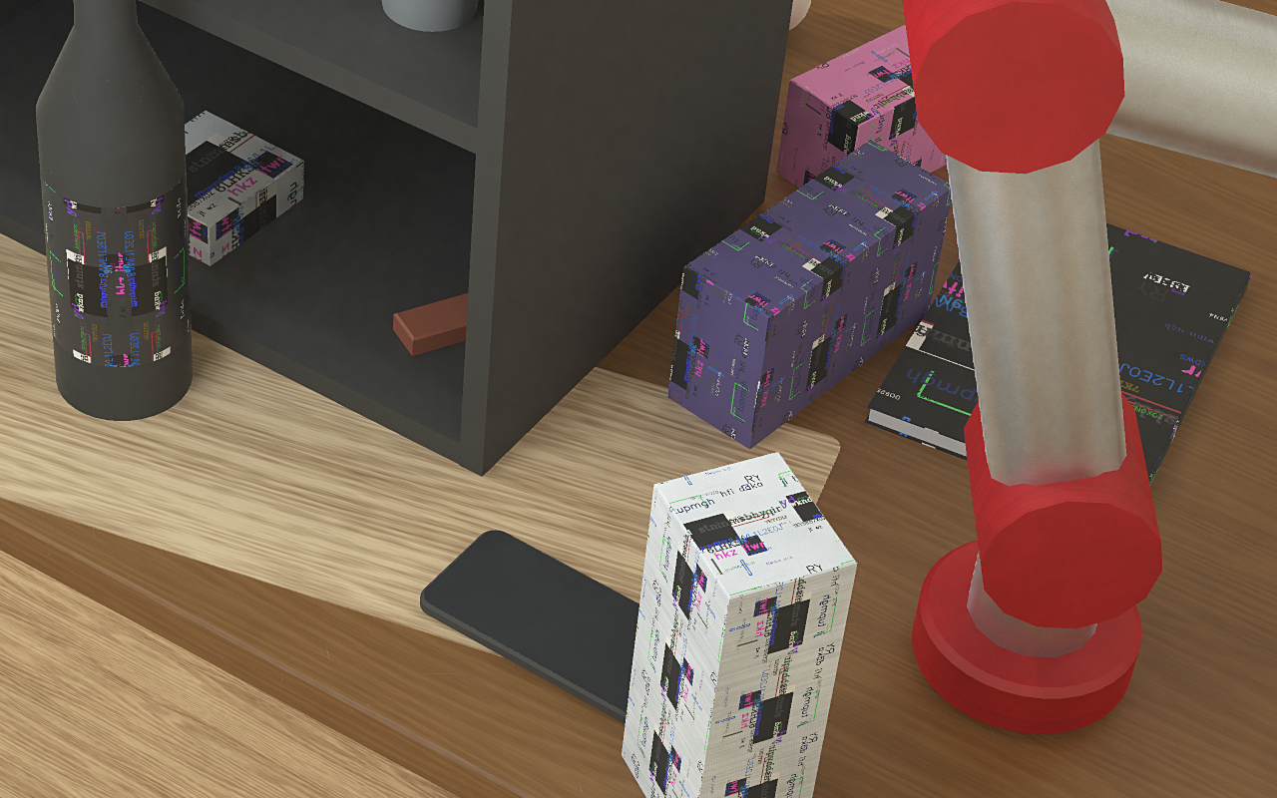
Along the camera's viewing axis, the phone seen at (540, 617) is 1.44 m out.
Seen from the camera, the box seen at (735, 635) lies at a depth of 1.23 m.
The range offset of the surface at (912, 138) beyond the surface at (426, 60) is 0.31 m.
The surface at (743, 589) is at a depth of 1.22 m.
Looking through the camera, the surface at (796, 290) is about 1.52 m away.
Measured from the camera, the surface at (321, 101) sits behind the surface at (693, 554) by 0.51 m.
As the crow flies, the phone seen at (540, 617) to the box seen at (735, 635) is 0.23 m.
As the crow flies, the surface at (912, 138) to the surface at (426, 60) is 0.42 m.
